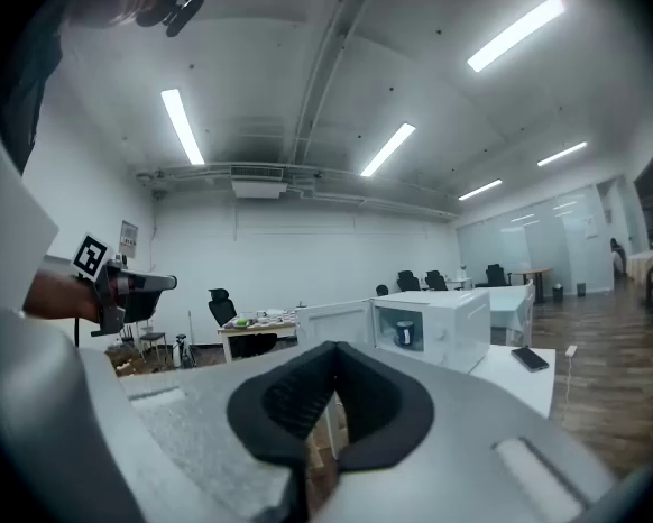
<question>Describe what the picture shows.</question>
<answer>A wide-angle view from a gripper with black fingers shows a white-walled office with a wood-look floor, desks, black chairs, and an open white microwave-like box with a dark mug inside.</answer>
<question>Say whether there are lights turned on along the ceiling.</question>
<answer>Yes, several are on.</answer>
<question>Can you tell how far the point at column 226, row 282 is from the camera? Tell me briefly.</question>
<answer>Close to 3.14m.</answer>
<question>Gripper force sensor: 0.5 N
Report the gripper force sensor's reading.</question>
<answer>The gripper force sensor reads 0.5 N.</answer>
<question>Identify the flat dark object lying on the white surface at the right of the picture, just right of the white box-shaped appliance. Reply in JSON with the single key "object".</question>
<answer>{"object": "smartphone"}</answer>
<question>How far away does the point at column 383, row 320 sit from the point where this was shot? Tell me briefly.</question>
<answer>Depth: 0.81m.</answer>
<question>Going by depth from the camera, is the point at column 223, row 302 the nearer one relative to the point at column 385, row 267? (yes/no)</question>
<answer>Yes</answer>
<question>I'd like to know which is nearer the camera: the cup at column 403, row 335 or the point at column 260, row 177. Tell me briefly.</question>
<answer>The cup at column 403, row 335, it seems.</answer>
